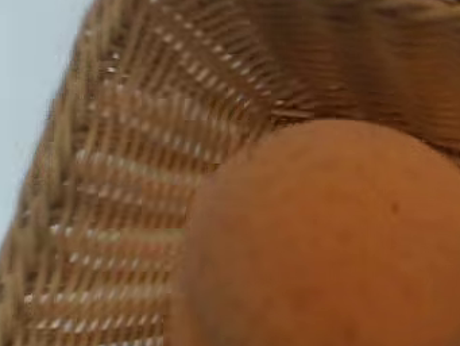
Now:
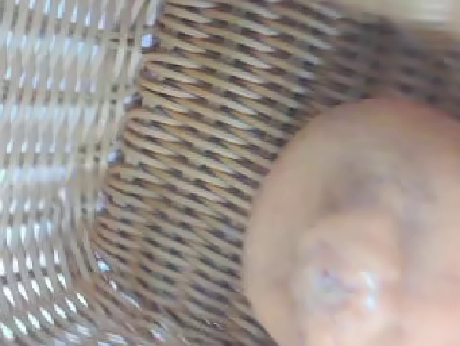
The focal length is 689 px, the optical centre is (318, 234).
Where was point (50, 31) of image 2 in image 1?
[177, 166]
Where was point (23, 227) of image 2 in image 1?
[142, 336]
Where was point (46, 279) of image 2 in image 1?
out of view
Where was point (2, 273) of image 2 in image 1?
out of view
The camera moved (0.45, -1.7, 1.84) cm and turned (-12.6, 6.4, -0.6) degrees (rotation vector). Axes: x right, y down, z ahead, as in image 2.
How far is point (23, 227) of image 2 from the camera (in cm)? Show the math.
Same point in image 1: (142, 336)
Lens distortion: small
Without the rotation = (142, 336) rotated by (12.6, -6.4, 0.6) degrees = (58, 182)
Parallax in y = 182 - 227 = -45 px
Pixels from centre = 182 - 234 = -52 px
Depth = (focal length × move down - pixels from centre × move ahead) / parallax = (689 × (-1.7) - (-52) × 1.84) / (-45) = (-1171.3 - (-95.68)) / (-45) = -1075.62 / (-45) = 23.9 cm
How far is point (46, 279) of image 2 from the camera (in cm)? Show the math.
Same point in image 1: out of view, so can't triangulate
Estimated depth ≈ 24.8 cm
